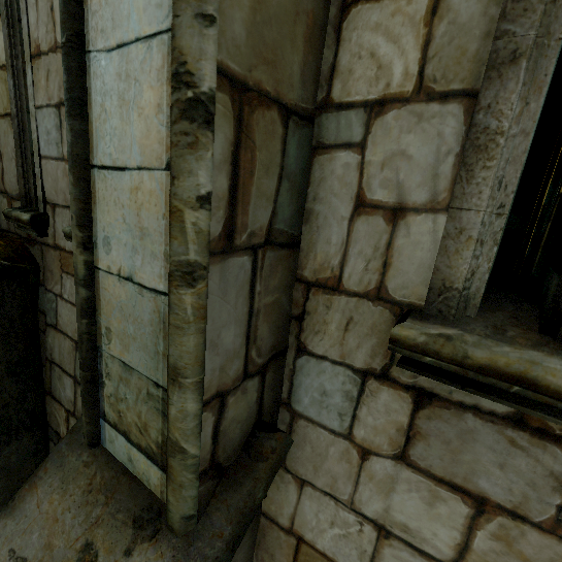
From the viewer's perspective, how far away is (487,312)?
3.14ft

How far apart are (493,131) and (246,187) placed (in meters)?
0.60

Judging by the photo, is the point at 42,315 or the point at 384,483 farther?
the point at 42,315

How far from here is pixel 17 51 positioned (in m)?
2.18

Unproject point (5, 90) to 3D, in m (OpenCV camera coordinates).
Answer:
(-1.96, -1.35, 2.31)

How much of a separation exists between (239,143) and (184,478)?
3.11 ft

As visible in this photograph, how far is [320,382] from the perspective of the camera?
119 cm

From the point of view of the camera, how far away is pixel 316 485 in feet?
4.04

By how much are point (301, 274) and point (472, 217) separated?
1.73 feet

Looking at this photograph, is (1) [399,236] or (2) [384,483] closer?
(1) [399,236]

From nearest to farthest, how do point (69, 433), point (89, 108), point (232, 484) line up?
point (89, 108), point (232, 484), point (69, 433)

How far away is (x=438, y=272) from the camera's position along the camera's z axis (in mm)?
924

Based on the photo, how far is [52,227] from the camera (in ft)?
7.28

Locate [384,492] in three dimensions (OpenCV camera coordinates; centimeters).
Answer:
(34, 71, 109)

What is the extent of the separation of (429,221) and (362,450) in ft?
2.55

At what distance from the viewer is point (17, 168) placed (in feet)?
7.88

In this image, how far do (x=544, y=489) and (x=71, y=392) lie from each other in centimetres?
267

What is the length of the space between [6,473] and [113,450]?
193 centimetres

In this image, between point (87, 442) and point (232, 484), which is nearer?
point (232, 484)

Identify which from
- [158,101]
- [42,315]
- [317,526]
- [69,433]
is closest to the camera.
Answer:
[158,101]

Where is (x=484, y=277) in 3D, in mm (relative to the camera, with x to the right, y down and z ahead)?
(538, -5, 911)

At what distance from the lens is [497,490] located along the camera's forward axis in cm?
92

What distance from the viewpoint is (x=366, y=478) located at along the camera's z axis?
1114 millimetres
